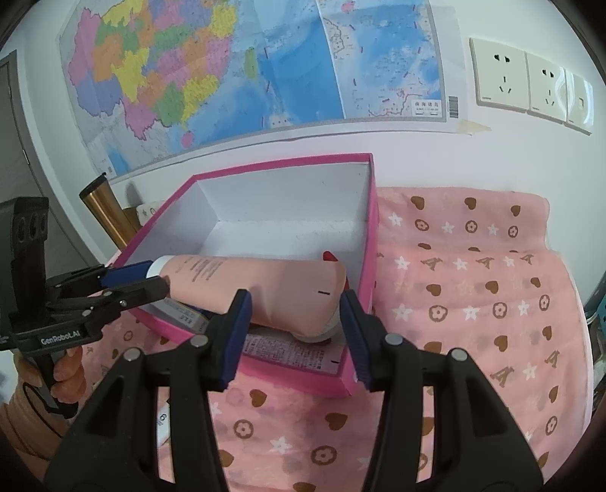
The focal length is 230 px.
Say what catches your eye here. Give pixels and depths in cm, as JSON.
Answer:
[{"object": "gold cylinder", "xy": [106, 216], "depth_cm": 41.2}, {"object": "tube", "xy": [265, 284], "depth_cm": 13.4}, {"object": "box", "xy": [284, 163], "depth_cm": 30.0}, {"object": "pink patterned cloth", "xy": [474, 303], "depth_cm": 18.8}]

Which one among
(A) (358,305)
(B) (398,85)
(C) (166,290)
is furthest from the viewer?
(B) (398,85)

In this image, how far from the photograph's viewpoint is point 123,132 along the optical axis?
1.311 ft

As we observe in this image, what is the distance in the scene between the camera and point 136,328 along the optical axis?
0.281 meters

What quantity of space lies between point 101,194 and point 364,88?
1.799ft

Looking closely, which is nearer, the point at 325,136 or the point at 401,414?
the point at 401,414

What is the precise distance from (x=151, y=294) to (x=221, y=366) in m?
0.114

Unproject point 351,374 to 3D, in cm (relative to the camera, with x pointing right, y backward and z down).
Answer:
(3.9, -13.4, 9.2)

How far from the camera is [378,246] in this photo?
0.949 feet

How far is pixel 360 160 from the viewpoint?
0.260 m

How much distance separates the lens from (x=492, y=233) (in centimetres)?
24.5

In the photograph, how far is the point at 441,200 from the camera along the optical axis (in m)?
0.260

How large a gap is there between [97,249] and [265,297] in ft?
5.255

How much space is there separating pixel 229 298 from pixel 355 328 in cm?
8.3

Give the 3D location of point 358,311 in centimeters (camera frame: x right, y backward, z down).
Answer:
(2.8, -9.6, 3.3)

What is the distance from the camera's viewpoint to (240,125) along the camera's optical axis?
0.317 m

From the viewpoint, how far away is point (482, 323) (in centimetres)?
16.8
